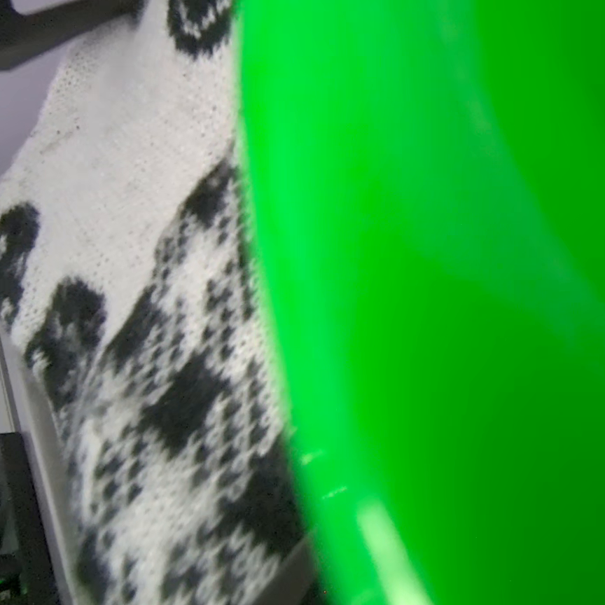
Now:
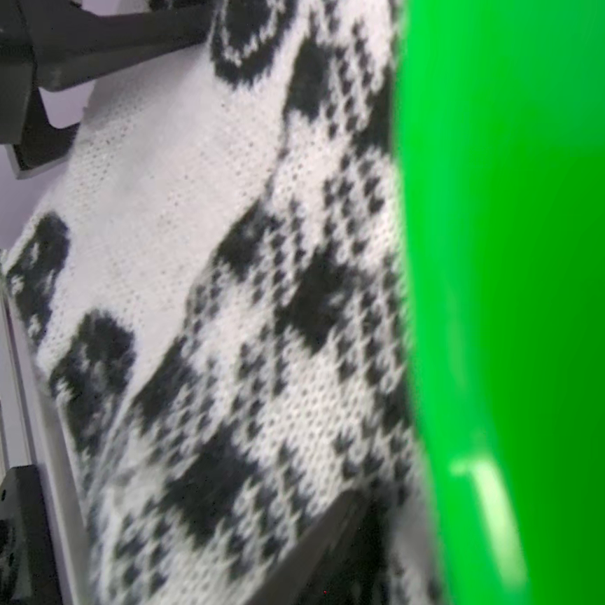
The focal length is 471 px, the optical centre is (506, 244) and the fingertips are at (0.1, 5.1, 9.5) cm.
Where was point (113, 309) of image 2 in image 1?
[84, 274]
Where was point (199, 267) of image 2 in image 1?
[166, 222]
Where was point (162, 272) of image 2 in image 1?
[129, 233]
